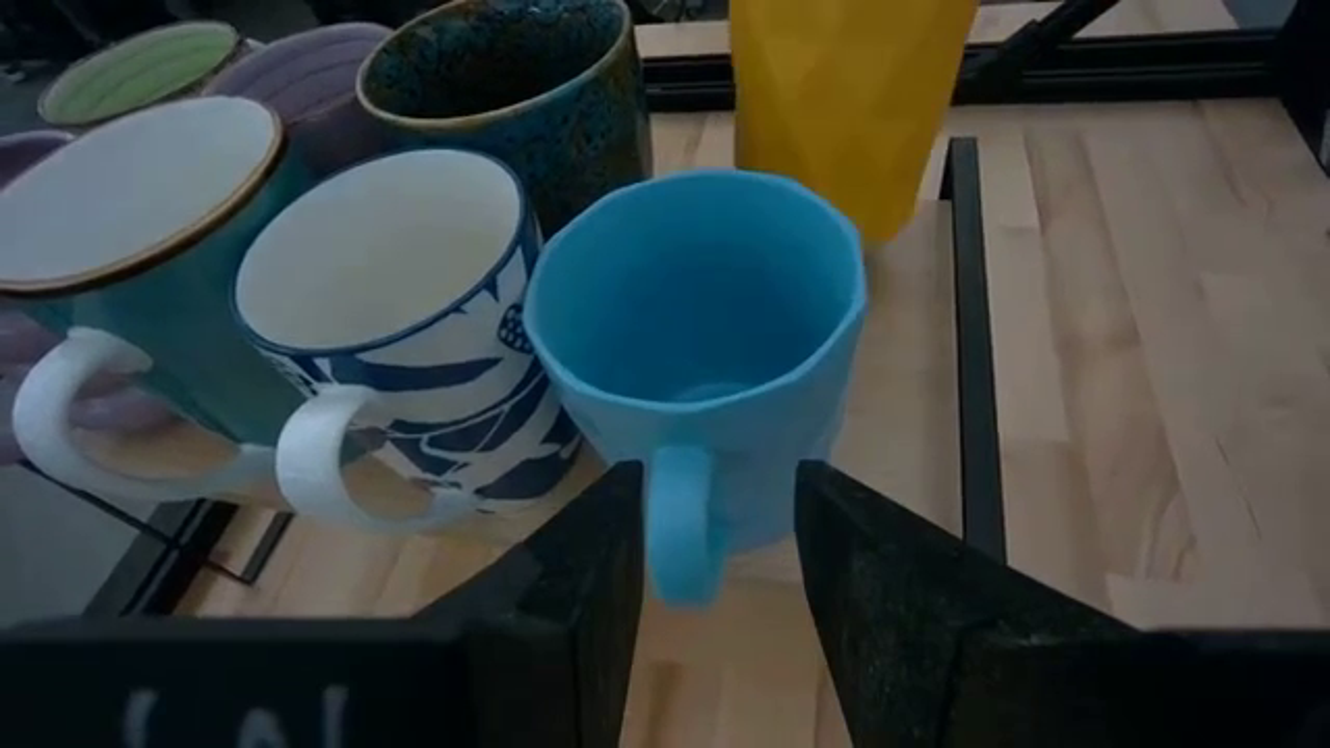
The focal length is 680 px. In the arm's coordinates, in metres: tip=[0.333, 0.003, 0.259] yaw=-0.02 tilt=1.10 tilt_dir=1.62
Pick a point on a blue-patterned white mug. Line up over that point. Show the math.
Blue-patterned white mug: at (385, 269)
Going straight down, the gripper lands: below the image
Error right in the image ~ -0.088 m
Error up in the image ~ 0.084 m
Image right, in the arm's axes = (cos(yaw), sin(yaw)) = (cos(-0.02), sin(-0.02)) = (1.000, -0.020)
Image up, in the arm's axes = (-sin(yaw), cos(yaw)) = (0.020, 1.000)
Move = error right * image right + error up * image up = -0.088 * (1.000, -0.020) + 0.084 * (0.020, 1.000) = (-0.086, 0.086) m
Target = tip + move = (0.333, 0.003) + (-0.086, 0.086) = (0.247, 0.089) m
Length of the move = sqrt((-0.086)**2 + 0.086**2) = 0.122 m
Already lined up (within 0.02 m)? 0.122 >= 0.02, so no
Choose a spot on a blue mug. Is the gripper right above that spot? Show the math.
Blue mug: at (699, 289)
Going straight down, the gripper lands: below the image
Error right in the image ~ -0.006 m
Error up in the image ~ 0.108 m
Image right, in the arm's axes = (cos(yaw), sin(yaw)) = (cos(-0.02), sin(-0.02)) = (1.000, -0.020)
Image up, in the arm's axes = (-sin(yaw), cos(yaw)) = (0.020, 1.000)
Move = error right * image right + error up * image up = -0.006 * (1.000, -0.020) + 0.108 * (0.020, 1.000) = (-0.004, 0.108) m
Target = tip + move = (0.333, 0.003) + (-0.004, 0.108) = (0.329, 0.111) m
Length of the move = sqrt((-0.004)**2 + 0.108**2) = 0.108 m
Lined up (within 0.02 m)? 0.108 >= 0.02, so no
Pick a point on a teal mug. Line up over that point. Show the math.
Teal mug: at (136, 215)
Going straight down, the gripper lands: below the image
Error right in the image ~ -0.167 m
Error up in the image ~ 0.109 m
Image right, in the arm's axes = (cos(yaw), sin(yaw)) = (cos(-0.02), sin(-0.02)) = (1.000, -0.020)
Image up, in the arm's axes = (-sin(yaw), cos(yaw)) = (0.020, 1.000)
Move = error right * image right + error up * image up = -0.167 * (1.000, -0.020) + 0.109 * (0.020, 1.000) = (-0.165, 0.112) m
Target = tip + move = (0.333, 0.003) + (-0.165, 0.112) = (0.168, 0.115) m
Length of the move = sqrt((-0.165)**2 + 0.112**2) = 0.199 m
Already lined up (within 0.02 m)? 0.199 >= 0.02, so no
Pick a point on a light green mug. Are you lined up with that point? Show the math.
Light green mug: at (154, 65)
Going straight down, the gripper lands: below the image
Error right in the image ~ -0.238 m
Error up in the image ~ 0.241 m
Image right, in the arm's axes = (cos(yaw), sin(yaw)) = (cos(-0.02), sin(-0.02)) = (1.000, -0.020)
Image up, in the arm's axes = (-sin(yaw), cos(yaw)) = (0.020, 1.000)
Move = error right * image right + error up * image up = -0.238 * (1.000, -0.020) + 0.241 * (0.020, 1.000) = (-0.233, 0.246) m
Target = tip + move = (0.333, 0.003) + (-0.233, 0.246) = (0.100, 0.249) m
Length of the move = sqrt((-0.233)**2 + 0.246**2) = 0.339 m
Lined up (within 0.02 m)? 0.339 >= 0.02, so no
